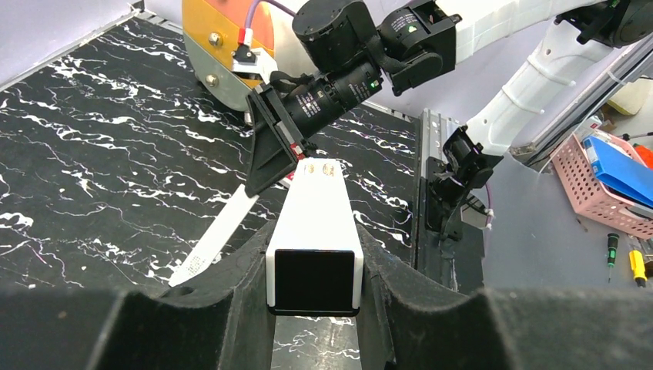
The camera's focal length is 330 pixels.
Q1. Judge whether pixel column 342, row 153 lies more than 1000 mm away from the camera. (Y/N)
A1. N

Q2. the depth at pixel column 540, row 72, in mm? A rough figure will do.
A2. 443

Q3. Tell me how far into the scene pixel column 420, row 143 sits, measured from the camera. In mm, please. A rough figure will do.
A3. 752

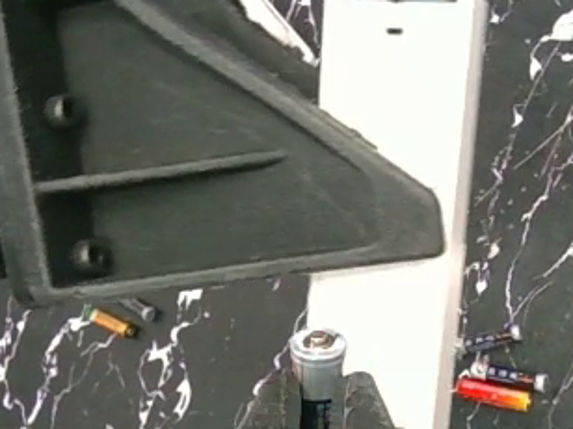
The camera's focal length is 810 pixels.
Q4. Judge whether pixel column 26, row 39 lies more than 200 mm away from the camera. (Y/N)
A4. N

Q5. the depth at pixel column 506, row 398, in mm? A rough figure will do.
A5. 430

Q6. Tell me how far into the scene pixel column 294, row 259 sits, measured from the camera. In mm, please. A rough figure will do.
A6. 161

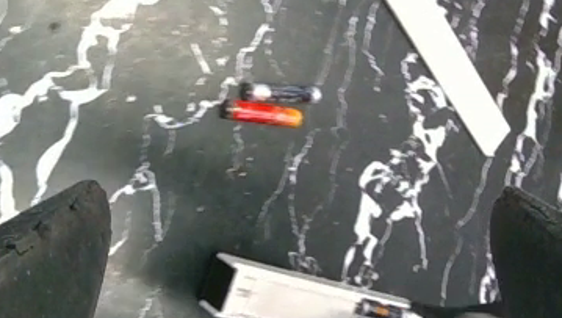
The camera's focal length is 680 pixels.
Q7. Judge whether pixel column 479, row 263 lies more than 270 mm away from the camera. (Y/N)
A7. Y

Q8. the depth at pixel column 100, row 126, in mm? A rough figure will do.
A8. 326

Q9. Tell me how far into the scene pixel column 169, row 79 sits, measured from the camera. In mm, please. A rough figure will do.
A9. 340

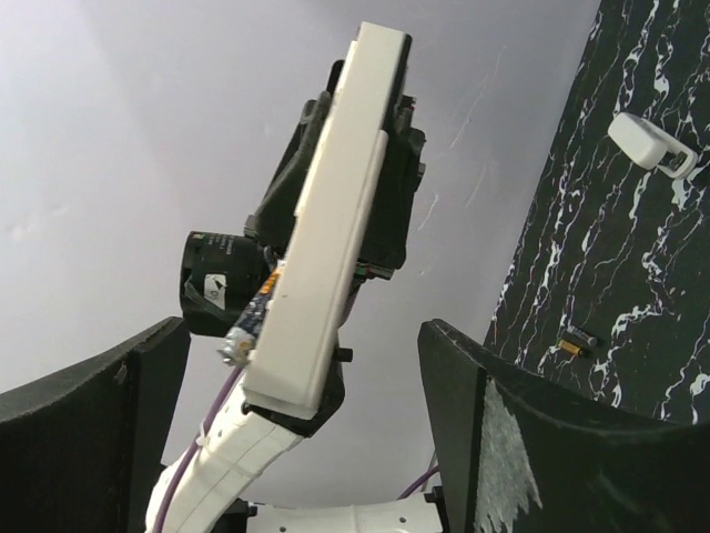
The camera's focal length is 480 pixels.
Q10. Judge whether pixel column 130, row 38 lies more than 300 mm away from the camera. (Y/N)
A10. Y

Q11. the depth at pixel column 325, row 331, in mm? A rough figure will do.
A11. 139

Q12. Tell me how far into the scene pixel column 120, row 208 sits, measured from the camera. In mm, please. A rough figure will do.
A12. 668

